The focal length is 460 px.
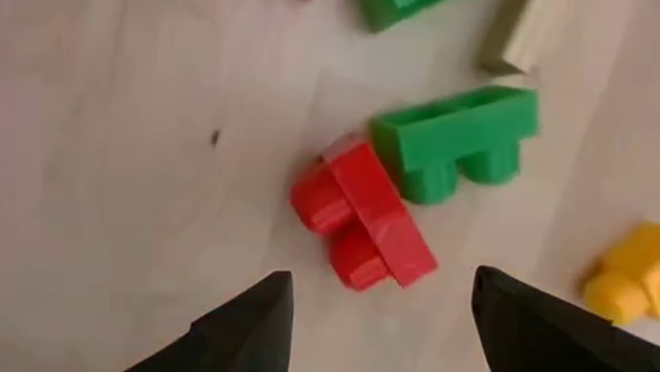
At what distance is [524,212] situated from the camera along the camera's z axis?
23.9 centimetres

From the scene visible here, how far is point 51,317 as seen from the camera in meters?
0.193

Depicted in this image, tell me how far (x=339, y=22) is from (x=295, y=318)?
0.137m

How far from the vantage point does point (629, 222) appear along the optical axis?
0.256 meters

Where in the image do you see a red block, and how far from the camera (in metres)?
(362, 213), 0.187 metres

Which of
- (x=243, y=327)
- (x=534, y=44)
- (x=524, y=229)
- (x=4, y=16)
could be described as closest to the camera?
(x=243, y=327)

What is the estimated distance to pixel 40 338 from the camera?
7.61 inches

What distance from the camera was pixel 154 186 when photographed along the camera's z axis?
194 mm

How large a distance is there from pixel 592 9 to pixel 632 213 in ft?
0.376

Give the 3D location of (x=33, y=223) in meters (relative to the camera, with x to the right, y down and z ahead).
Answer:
(-0.121, 0.015, 0.186)

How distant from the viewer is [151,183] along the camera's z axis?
19.4cm

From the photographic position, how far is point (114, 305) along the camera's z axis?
0.198 m

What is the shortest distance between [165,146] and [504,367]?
156 millimetres

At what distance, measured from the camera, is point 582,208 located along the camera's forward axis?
24.7 centimetres

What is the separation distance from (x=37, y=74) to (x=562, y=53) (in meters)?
0.236

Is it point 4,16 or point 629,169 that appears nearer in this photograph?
point 4,16

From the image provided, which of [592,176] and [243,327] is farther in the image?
[592,176]

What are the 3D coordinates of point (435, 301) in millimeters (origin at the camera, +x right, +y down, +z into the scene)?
(55, 60, 235)
